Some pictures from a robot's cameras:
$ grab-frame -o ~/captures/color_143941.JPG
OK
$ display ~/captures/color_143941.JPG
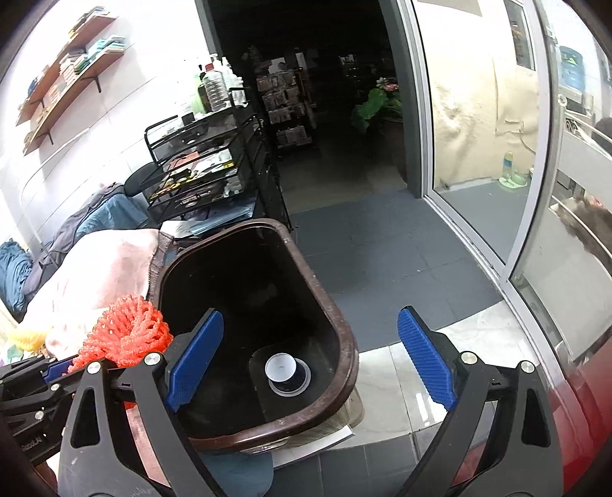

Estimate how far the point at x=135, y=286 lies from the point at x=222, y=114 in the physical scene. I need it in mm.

576 millimetres

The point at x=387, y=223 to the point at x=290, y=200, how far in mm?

827 millimetres

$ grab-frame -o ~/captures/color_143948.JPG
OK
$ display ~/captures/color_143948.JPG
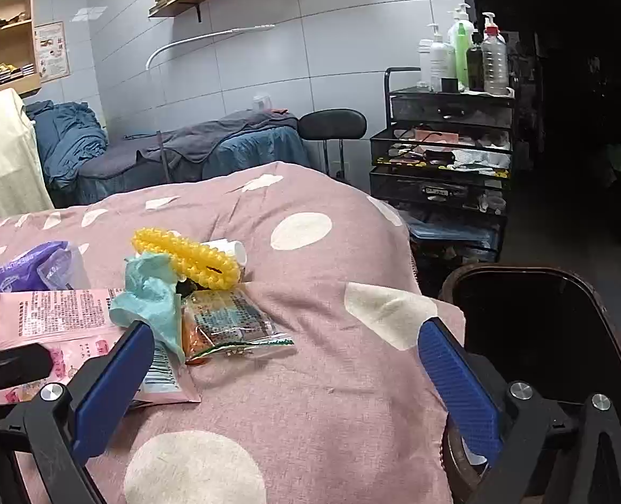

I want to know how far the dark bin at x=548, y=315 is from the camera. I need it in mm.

350 millimetres

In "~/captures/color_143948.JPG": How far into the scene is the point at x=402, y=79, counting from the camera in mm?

1156 millimetres

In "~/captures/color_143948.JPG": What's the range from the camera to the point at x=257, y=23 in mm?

1327 millimetres

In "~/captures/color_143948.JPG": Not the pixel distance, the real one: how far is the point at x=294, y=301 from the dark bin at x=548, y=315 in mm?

354 millimetres

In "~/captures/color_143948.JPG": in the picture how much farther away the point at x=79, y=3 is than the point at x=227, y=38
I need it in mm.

408 millimetres

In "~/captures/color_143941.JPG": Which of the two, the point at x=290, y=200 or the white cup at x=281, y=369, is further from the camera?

the point at x=290, y=200

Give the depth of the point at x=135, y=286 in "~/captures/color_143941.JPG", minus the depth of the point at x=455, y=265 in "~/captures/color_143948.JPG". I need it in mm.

-444 millimetres

